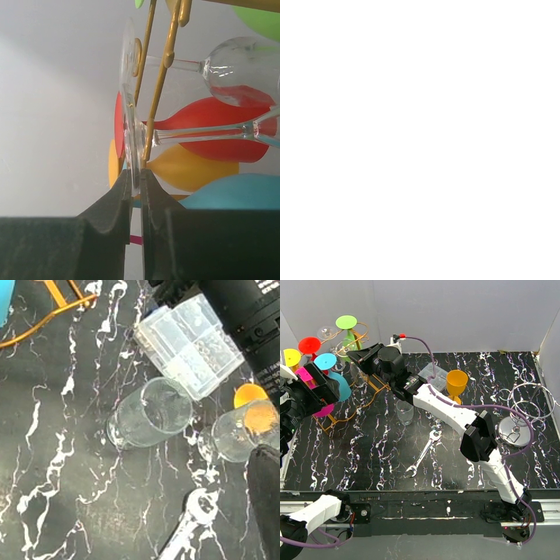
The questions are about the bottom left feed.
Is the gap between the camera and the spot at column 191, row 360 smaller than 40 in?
Yes.
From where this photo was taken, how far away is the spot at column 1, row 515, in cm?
55.2
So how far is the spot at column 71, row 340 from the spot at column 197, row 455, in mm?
236
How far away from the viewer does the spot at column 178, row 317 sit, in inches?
27.2
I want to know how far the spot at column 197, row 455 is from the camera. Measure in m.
0.689
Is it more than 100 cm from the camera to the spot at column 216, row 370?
No.
